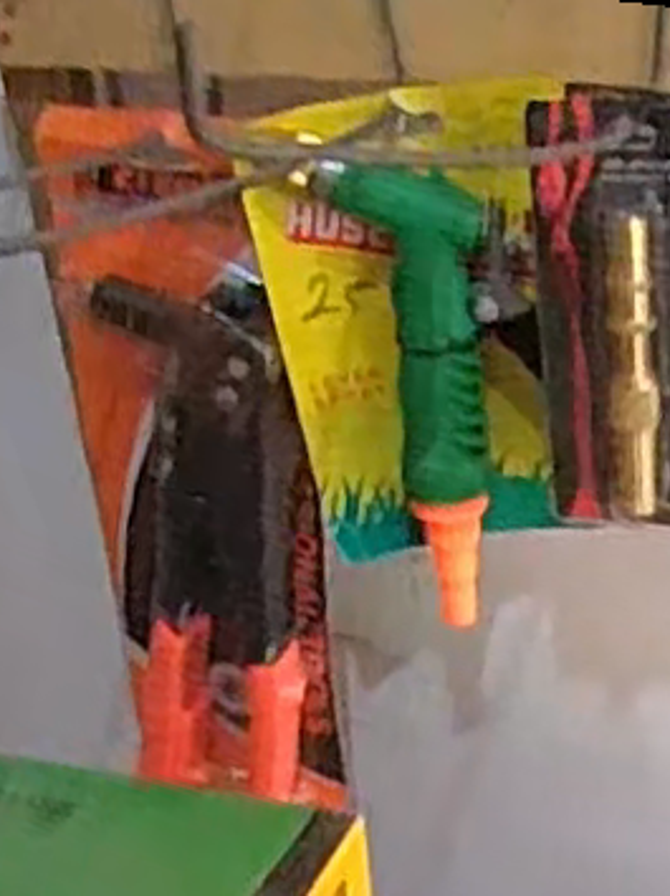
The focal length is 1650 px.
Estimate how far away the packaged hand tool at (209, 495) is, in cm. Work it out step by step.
Opposite edges: (142, 108), (259, 797)
Actual span across the view ≈ 26.9 cm
Span in the image = √((259 − 142)² + (797 − 108)²) = 699 px
Depth = focal length × actual span ÷ span in the image = 1650 × 26.9 ÷ 699 = 63.5 cm
